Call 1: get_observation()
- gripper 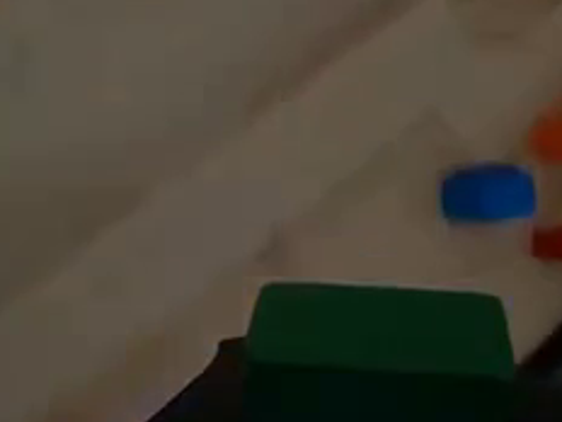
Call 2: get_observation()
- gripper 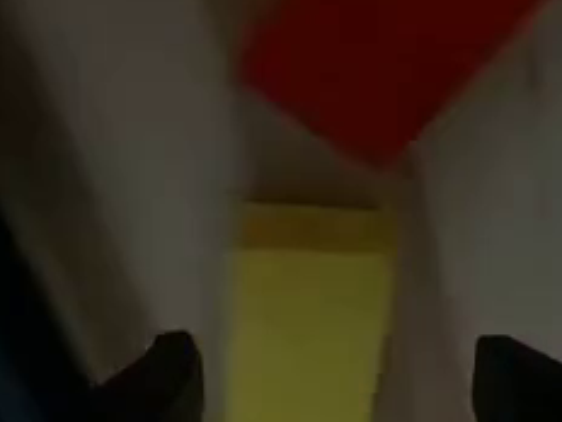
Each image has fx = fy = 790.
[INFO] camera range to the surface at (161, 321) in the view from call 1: 34 cm
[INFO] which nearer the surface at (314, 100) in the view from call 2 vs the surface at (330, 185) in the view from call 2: The surface at (314, 100) in the view from call 2
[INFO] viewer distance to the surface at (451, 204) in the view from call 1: 38 cm
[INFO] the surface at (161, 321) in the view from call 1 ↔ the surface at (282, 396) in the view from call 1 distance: 27 cm
